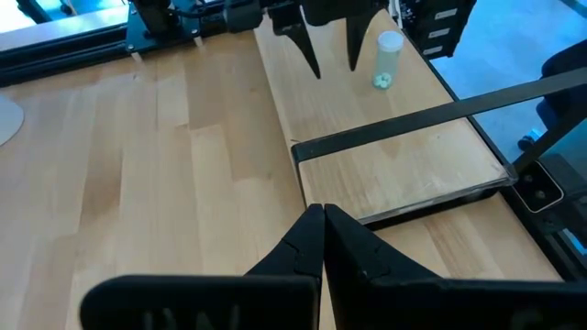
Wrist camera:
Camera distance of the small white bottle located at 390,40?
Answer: Estimated at 31.1cm.
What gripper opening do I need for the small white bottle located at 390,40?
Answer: Close to 2.4cm.
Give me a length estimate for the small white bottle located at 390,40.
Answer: My estimate is 6.6cm.
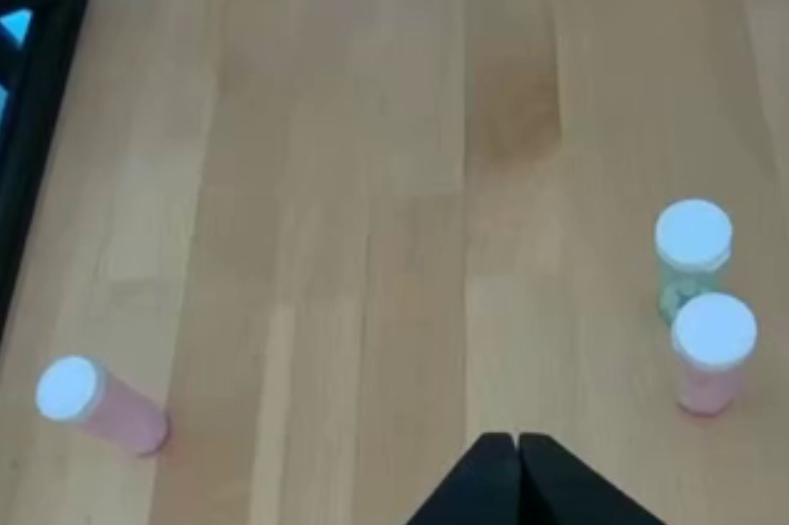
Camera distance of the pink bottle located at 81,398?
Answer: Estimated at 31.2cm.
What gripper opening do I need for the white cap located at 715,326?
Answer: Close to 2.7cm.
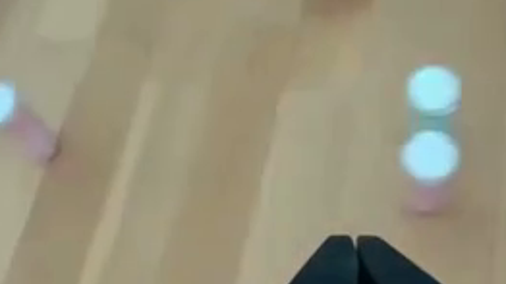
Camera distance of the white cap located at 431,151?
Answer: Estimated at 31.1cm.
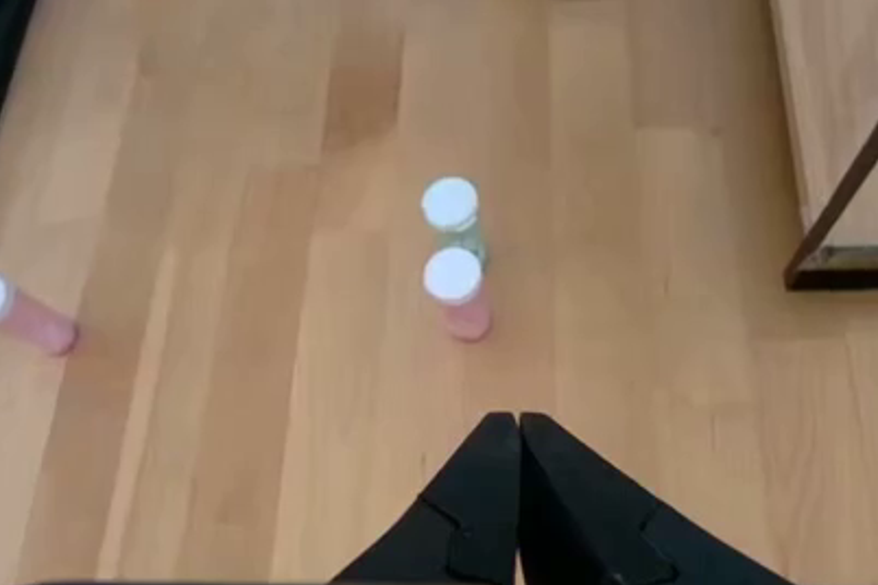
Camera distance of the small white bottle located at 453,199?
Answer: Estimated at 33.6cm.
